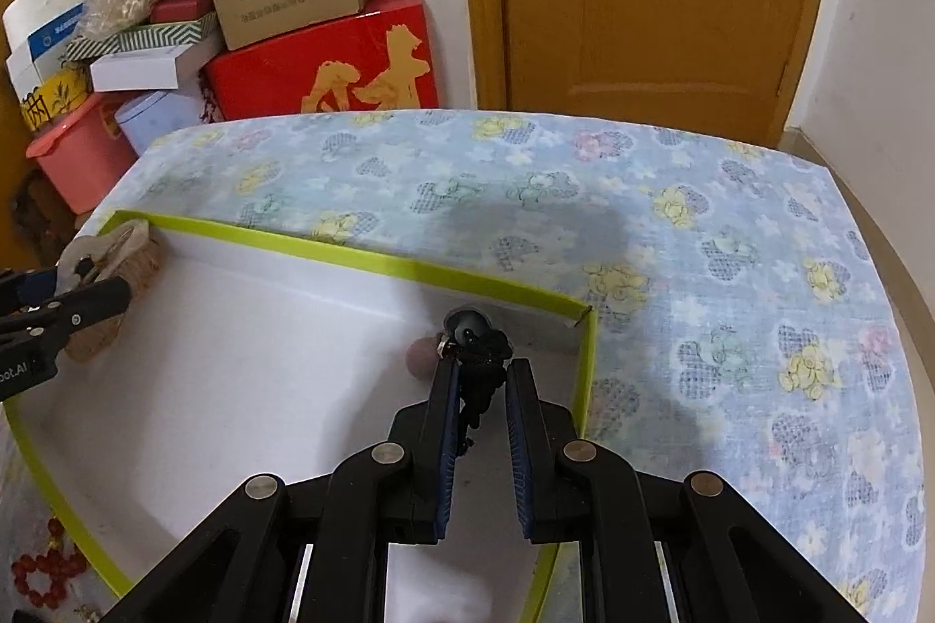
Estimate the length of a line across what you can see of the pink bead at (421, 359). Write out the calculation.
Real size ≈ 1.5 cm
Opposite edges: (421, 338), (421, 381)
Size in pixels = 381 - 338 = 43 px
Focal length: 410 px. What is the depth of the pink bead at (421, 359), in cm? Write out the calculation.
Distance = focal length · real size / size in pixels = 410 · 1.5 / 43 = 14.3 cm
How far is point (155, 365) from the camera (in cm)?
15.0
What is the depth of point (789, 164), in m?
0.210
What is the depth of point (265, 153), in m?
0.254
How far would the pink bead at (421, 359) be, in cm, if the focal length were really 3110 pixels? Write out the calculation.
Distance = focal length · real size / size in pixels = 3110 · 1.5 / 43 = 108.5 cm
